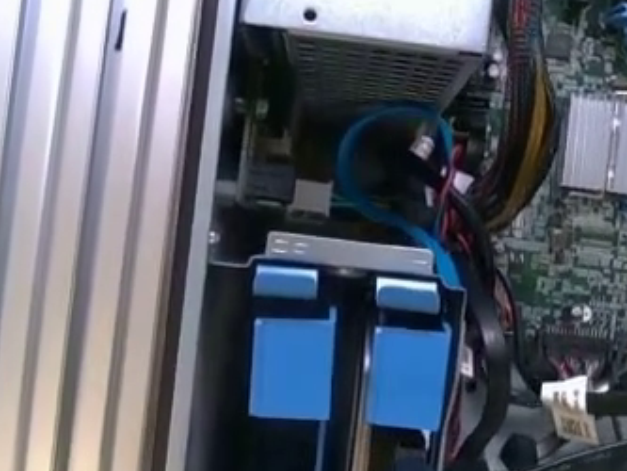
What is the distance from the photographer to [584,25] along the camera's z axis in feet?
1.089

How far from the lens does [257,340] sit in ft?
0.639

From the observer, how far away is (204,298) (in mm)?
190

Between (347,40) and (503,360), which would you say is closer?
(347,40)

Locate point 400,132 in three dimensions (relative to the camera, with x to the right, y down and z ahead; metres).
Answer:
(0.031, -0.037, 0.266)

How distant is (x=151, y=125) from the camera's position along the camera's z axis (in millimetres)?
359

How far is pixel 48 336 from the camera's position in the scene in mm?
356

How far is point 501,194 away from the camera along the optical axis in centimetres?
26.8

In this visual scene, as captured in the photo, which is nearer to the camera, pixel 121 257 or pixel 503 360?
pixel 503 360

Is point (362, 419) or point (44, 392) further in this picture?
point (44, 392)

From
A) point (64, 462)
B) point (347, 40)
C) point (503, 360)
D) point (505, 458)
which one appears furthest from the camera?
point (64, 462)

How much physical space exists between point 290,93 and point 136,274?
156 mm

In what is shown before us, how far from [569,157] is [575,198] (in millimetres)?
20

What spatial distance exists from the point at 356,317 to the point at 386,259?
20 millimetres

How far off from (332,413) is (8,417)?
0.214 meters

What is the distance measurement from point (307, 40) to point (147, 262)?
191mm

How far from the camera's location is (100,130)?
360mm

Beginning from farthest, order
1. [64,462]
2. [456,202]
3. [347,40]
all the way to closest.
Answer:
[64,462]
[456,202]
[347,40]

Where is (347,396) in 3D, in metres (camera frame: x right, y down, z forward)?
(0.010, 0.045, 0.205)

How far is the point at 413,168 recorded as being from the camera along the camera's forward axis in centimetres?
26.7

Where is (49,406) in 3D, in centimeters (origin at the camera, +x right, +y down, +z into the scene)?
(-12.2, 8.0, 35.5)

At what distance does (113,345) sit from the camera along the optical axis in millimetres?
356

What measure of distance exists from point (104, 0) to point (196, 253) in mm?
222
